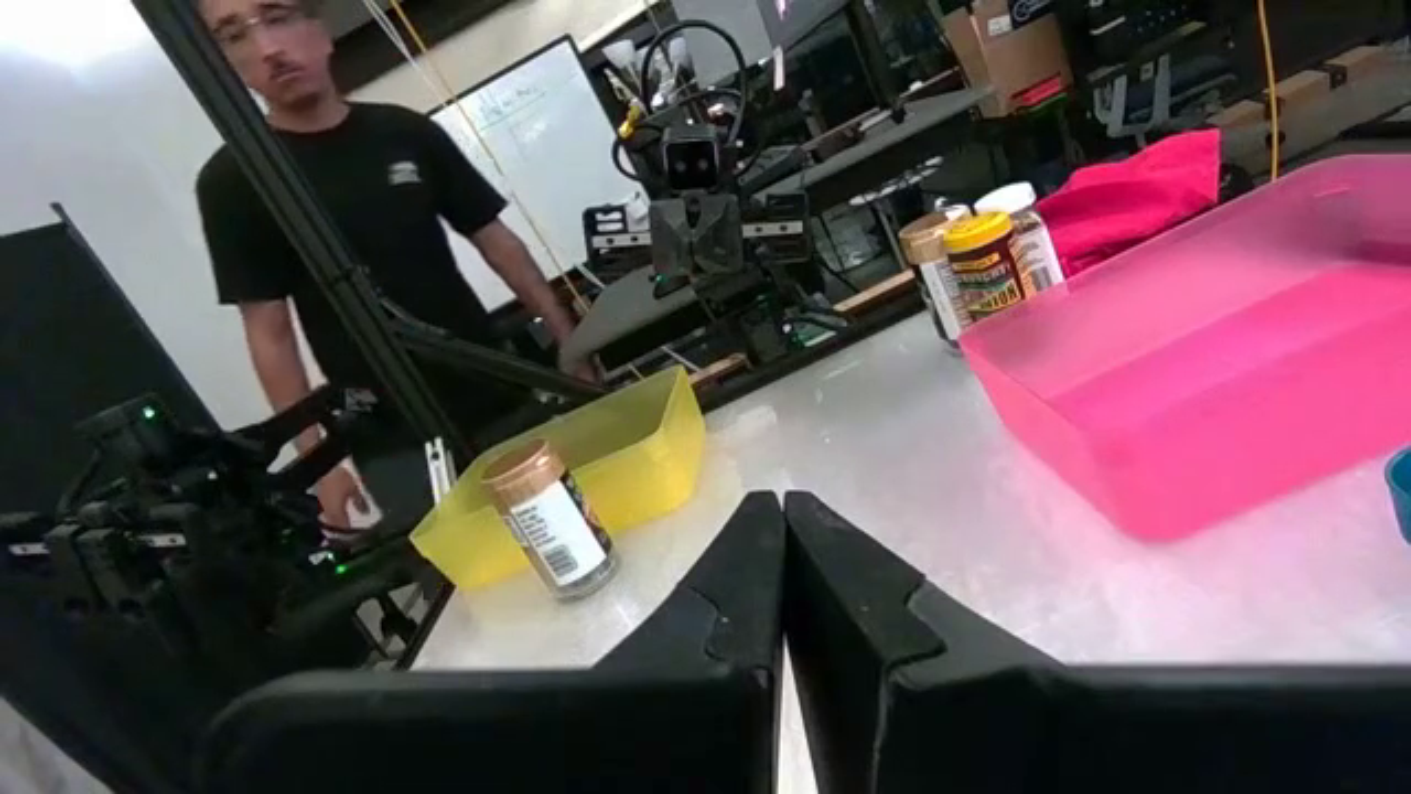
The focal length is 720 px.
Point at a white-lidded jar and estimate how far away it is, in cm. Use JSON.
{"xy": [1010, 199], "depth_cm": 55.6}
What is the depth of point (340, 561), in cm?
87.5
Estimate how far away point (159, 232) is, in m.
2.338
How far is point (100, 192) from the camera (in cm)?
223.6
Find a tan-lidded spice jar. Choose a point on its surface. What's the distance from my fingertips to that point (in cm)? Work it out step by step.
Where the fingertips would meet: pixel (787, 522), depth ≈ 10.9 cm
Tan-lidded spice jar: pixel (532, 486), depth ≈ 50.0 cm
Forward = object depth − fingertip depth = 50.0 − 10.9 = 39.1 cm
Right of the fingertips ≈ -14.0 cm
Down from the fingertips ≈ 4.1 cm
Straight-line distance = √(forward² + right² + down²) = √(39.1² + (-14.0)² + 4.1²) = 41.7 cm
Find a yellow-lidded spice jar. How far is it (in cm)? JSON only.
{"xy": [982, 234], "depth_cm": 50.9}
